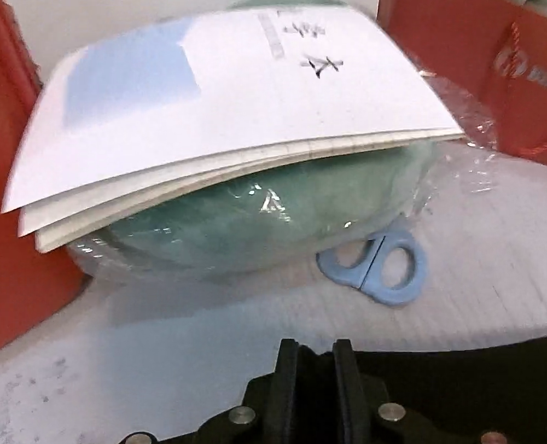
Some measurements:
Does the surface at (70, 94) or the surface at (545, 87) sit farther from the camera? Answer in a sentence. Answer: The more distant is the surface at (545, 87).
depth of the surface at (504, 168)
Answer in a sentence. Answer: I'd say 0.254 m.
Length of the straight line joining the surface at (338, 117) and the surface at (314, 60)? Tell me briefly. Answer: Best guess: 0.044 m.
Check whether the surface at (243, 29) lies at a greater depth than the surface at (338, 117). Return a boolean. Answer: True
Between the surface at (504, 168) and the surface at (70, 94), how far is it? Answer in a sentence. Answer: The distance is about 0.336 m.
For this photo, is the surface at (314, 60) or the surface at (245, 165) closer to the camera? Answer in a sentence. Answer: I'd say the surface at (245, 165).
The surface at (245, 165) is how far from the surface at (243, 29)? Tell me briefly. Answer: About 0.104 m.
